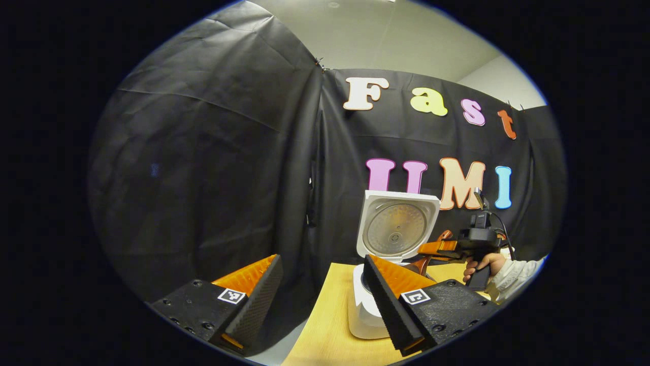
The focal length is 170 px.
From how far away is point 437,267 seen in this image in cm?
57.4

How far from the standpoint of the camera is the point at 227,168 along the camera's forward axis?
341 millimetres

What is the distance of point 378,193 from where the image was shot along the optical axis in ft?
1.317

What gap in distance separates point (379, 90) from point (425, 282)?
1.066 m

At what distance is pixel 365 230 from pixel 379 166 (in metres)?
0.488

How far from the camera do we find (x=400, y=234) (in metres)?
0.413

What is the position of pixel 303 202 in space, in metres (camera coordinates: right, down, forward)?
(-0.099, 0.085, 0.721)

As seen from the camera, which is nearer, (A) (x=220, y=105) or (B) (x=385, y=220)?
(A) (x=220, y=105)

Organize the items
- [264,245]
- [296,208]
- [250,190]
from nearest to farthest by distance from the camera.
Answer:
1. [250,190]
2. [264,245]
3. [296,208]

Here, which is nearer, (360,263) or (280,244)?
(280,244)

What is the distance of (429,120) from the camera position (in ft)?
2.309

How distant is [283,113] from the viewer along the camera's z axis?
544 millimetres

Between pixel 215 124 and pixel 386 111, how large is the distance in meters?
0.843

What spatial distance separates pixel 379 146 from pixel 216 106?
0.758 metres

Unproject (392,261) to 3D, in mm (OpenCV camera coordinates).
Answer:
(204, 260, 416)

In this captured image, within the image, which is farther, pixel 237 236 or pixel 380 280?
pixel 237 236

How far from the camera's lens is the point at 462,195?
0.643 metres

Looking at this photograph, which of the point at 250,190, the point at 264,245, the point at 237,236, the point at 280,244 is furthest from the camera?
the point at 280,244

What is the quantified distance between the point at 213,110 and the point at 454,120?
43.83 inches

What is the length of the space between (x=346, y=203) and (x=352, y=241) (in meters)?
0.230

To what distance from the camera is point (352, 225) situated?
798mm

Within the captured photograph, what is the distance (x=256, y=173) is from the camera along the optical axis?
0.449m

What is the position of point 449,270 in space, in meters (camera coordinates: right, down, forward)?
(0.616, 0.478, 0.517)
